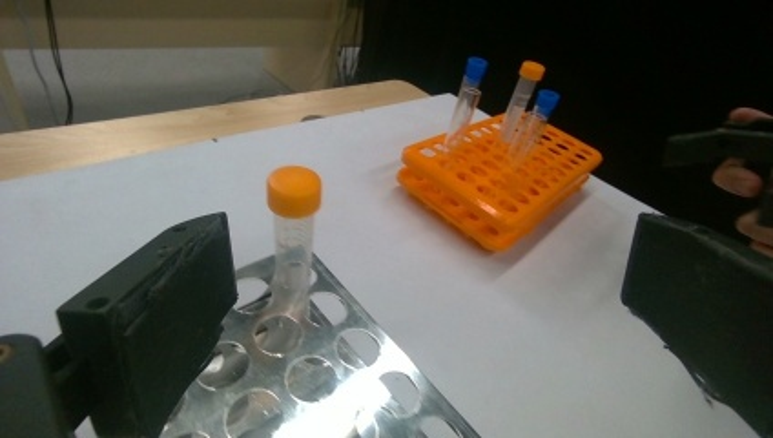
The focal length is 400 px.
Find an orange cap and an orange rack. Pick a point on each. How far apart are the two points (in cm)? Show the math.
Orange cap: pixel (294, 183), depth ≈ 15.0 cm
Orange rack: pixel (494, 199), depth ≈ 32.8 cm
Gap in the image plane ≈ 12.5 cm
Depth gap = 32.8 − 15.0 = 17.8 cm
Total distance = √(gap in the image plane² + depth gap²) = √(12.5² + 17.8²) = 21.8 cm
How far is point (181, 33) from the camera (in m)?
1.386
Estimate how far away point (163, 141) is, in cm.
39.7
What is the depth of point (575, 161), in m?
0.433
